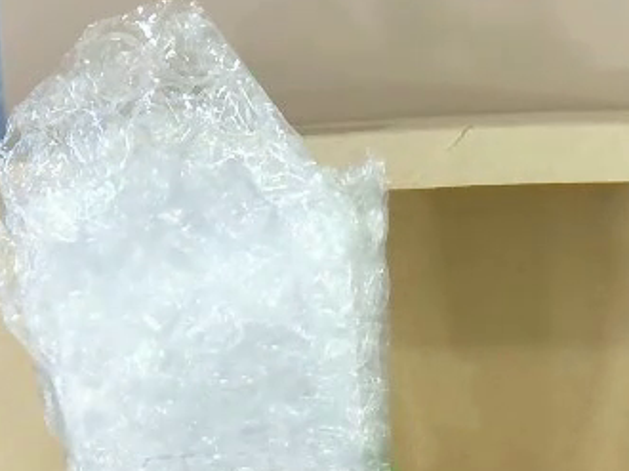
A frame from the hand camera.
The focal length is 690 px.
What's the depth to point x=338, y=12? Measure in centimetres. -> 25.6 cm or so.
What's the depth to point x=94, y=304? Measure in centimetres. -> 9.6 cm or so.
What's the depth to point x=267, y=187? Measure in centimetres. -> 9.5 cm or so.
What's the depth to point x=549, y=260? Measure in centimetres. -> 25.7 cm or so.
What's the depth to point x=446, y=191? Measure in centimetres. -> 26.0 cm or so.
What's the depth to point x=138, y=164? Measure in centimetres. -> 9.1 cm or so.
